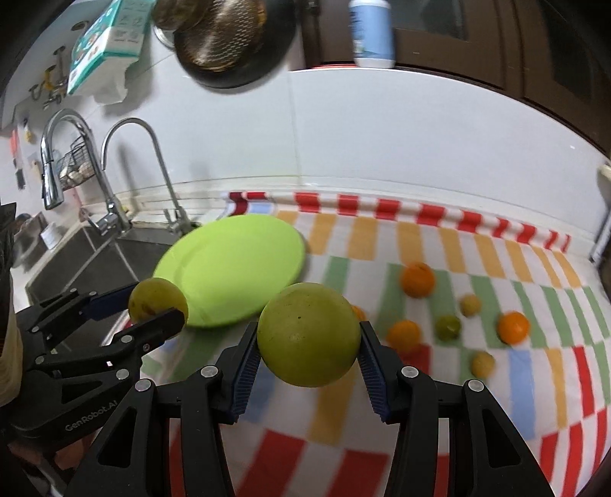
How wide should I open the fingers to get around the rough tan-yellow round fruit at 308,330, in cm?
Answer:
~4.4 cm.
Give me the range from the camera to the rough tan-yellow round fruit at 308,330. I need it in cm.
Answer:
~8.8 cm.
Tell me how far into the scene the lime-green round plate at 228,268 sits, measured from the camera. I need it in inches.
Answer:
~12.2 in.
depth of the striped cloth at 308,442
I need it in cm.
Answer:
~15.0 cm.
